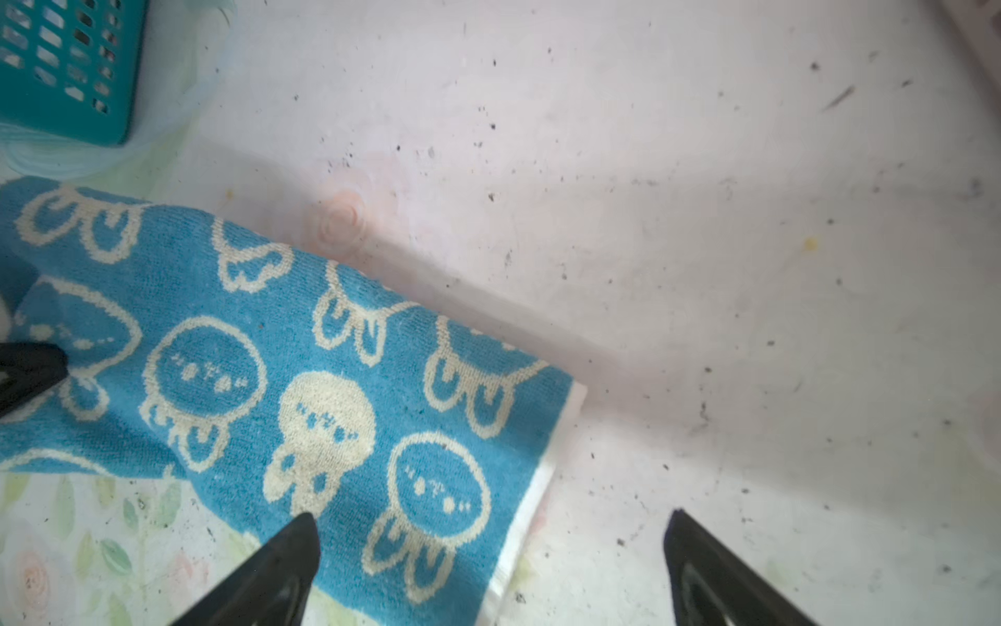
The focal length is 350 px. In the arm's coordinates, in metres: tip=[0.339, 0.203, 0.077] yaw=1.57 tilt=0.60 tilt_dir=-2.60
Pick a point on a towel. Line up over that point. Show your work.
Towel: pixel (262, 379)
Going straight down, the gripper lands at: (532, 462)
Gap right in the image: about -0.129 m
Gap up in the image: about 0.030 m
Image right, in the arm's axes = (cos(yaw), sin(yaw)) = (cos(1.57), sin(1.57)) = (0.001, 1.000)
Image up, in the arm's axes = (-sin(yaw), cos(yaw)) = (-1.000, 0.001)
Move = gap right * image right + gap up * image up = -0.129 * (0.001, 1.000) + 0.030 * (-1.000, 0.001) = (-0.030, -0.129) m
New position = tip + move = (0.339, 0.203) + (-0.030, -0.129) = (0.309, 0.074) m
Distance to move = sqrt((-0.030)^2 + (-0.129)^2) = 0.132 m
Lined up to begin with (within 0.02 m)? 0.132 >= 0.02, so no
